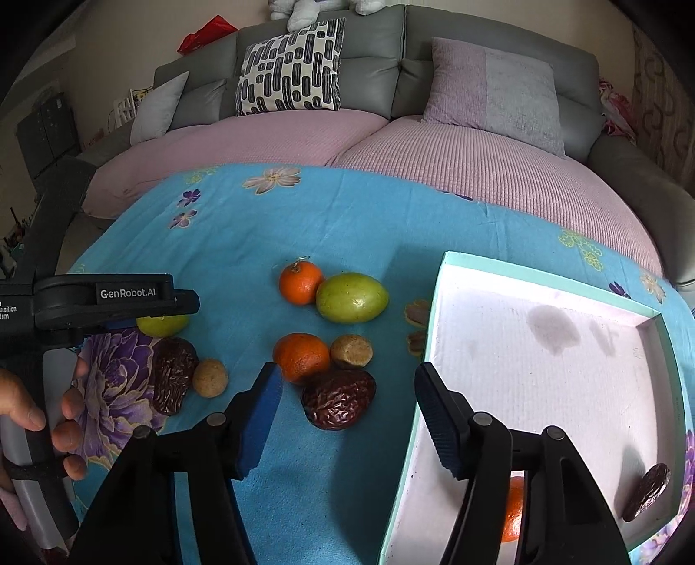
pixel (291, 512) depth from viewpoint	0.110m
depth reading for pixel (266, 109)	0.663m
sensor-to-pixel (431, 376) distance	0.094m
